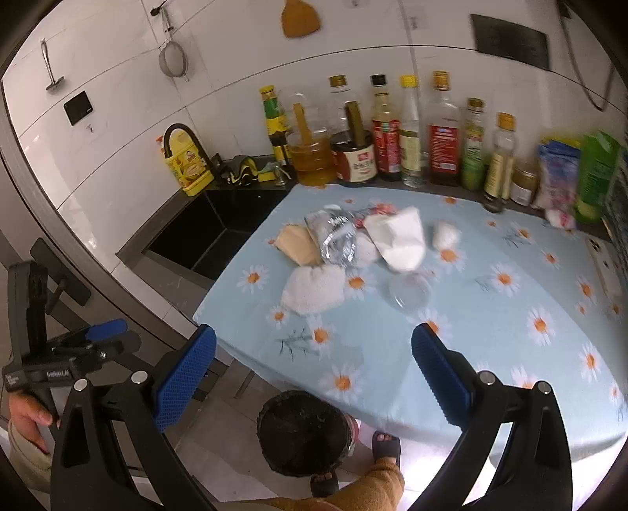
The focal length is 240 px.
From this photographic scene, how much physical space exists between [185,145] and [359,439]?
1374 mm

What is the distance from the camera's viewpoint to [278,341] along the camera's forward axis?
0.330m

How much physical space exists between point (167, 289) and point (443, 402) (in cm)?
56.1

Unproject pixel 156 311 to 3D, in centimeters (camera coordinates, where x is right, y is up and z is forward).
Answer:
(-61.2, -20.1, 80.1)

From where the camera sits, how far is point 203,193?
78.7 cm

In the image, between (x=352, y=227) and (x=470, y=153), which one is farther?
(x=470, y=153)

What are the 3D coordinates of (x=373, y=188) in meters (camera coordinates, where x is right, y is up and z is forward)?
(0.140, 0.164, 0.519)

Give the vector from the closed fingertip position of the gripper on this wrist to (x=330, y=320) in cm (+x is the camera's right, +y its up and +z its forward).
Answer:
(2.6, -4.8, 20.4)

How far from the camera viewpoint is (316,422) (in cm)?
61.3

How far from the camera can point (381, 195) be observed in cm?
49.4

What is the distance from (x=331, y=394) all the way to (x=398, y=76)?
0.580m

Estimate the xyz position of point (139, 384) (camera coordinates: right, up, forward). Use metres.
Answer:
(-0.060, -0.043, 0.061)

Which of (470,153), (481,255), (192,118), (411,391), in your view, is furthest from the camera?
(192,118)

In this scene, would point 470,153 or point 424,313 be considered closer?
point 424,313

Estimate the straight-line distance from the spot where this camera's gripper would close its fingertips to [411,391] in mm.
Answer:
197

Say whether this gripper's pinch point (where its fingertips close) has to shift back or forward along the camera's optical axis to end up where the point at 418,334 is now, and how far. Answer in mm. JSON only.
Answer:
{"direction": "back", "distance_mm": 27}

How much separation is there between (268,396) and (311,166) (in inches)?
41.92

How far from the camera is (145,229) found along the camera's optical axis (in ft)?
2.239

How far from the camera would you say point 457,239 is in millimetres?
326

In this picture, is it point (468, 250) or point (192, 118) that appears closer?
point (468, 250)

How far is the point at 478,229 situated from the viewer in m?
0.362

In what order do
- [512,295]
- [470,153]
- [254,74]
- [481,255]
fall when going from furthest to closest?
[254,74] → [470,153] → [481,255] → [512,295]

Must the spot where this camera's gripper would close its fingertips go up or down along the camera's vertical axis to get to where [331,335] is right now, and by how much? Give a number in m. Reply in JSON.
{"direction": "down", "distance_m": 0.065}

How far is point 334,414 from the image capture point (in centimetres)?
56.7

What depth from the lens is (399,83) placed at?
38.1 centimetres

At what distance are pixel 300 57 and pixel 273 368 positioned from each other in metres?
0.642

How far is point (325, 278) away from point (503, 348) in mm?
272
